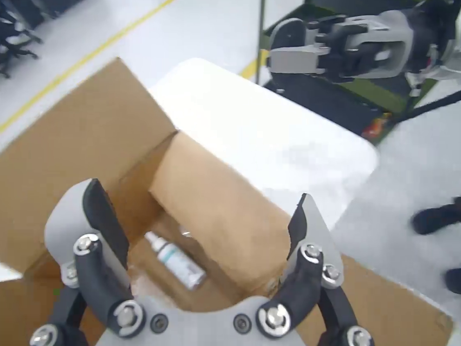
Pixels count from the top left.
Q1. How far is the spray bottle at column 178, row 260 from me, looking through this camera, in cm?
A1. 34.9 cm

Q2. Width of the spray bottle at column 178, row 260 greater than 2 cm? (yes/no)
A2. Yes

